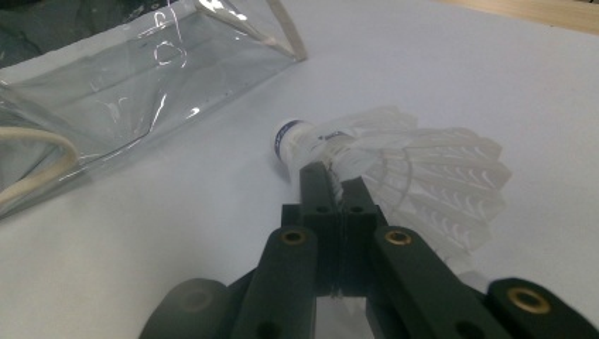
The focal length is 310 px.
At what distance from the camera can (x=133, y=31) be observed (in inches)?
14.08

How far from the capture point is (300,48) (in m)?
0.246

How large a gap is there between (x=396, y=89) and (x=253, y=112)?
99 mm

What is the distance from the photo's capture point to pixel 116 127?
0.228 meters

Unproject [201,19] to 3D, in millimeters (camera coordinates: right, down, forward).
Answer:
(-111, -170, 346)

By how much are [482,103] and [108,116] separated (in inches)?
10.52

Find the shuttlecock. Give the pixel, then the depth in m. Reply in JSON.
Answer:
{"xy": [411, 170], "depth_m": 0.129}

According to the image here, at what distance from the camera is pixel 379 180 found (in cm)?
12.9

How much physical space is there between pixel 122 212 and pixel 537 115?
23.9 cm

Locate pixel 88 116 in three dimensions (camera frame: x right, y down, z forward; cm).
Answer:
(-16.9, -4.2, 24.5)

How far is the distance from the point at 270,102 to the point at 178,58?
0.130 m

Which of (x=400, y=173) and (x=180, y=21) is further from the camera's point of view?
(x=180, y=21)

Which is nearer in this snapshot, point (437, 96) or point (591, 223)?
point (591, 223)

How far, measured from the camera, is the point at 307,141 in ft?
0.462

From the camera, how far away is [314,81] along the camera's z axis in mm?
229

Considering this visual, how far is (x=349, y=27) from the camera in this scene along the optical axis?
10.93 inches

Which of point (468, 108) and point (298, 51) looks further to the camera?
point (298, 51)

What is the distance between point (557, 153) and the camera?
5.94 inches
